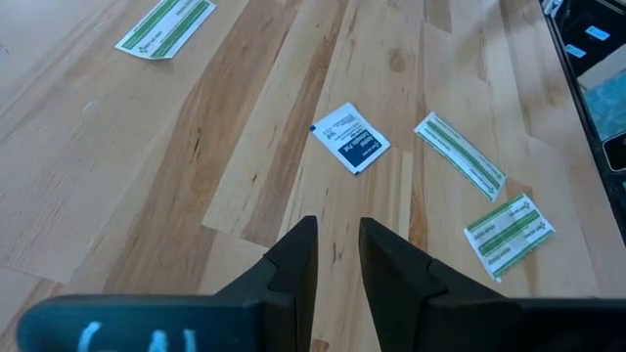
<question>Would a 2 centimeters slot accommodate the square packet widthwise?</question>
<answer>No.</answer>
<question>Camera-to-square packet range, in cm? Just the number.</question>
<answer>24.7</answer>
